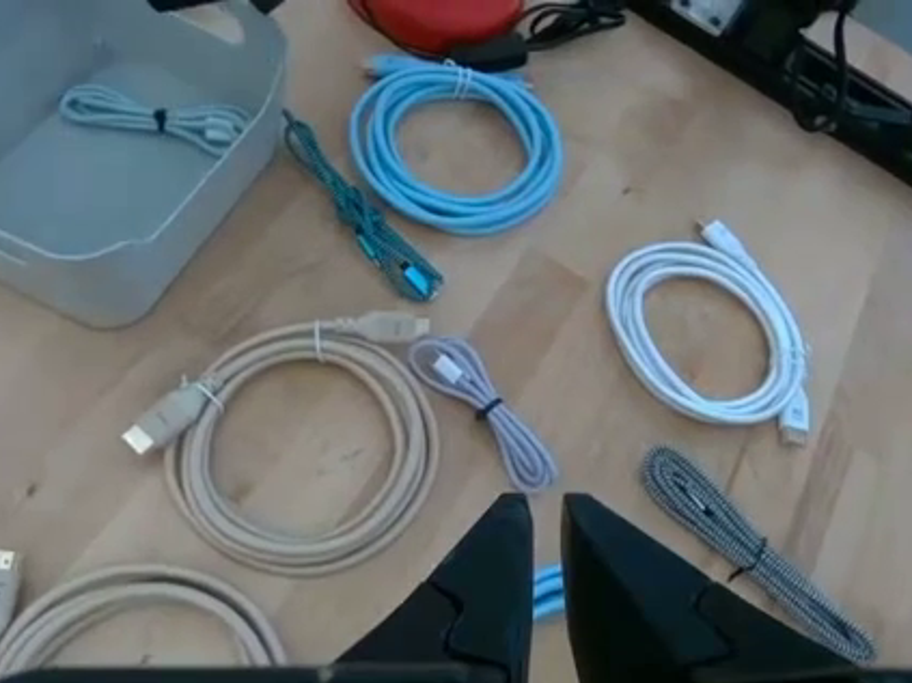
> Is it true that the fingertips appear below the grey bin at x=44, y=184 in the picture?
yes
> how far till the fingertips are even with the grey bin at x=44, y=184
0.33 m
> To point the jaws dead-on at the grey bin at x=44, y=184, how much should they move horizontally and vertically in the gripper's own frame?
0.27 m left, 0.03 m up
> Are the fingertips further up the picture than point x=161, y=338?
no
